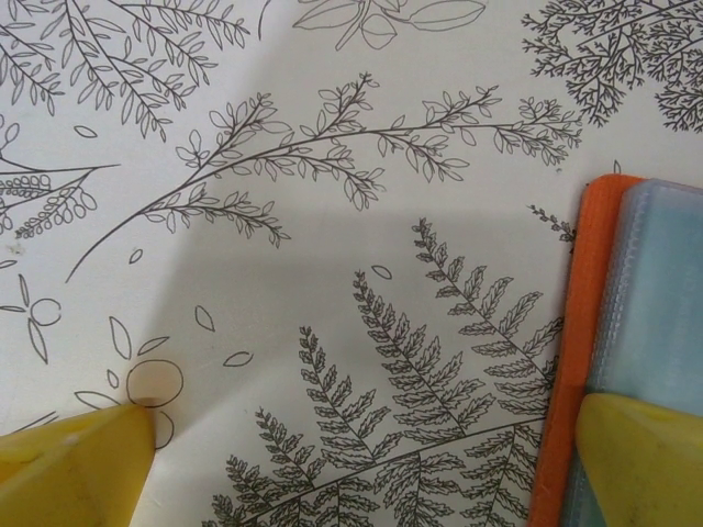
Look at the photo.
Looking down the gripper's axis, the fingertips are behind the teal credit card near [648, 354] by 0.6 cm.
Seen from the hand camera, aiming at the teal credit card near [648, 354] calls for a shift up.
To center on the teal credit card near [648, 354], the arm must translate right.
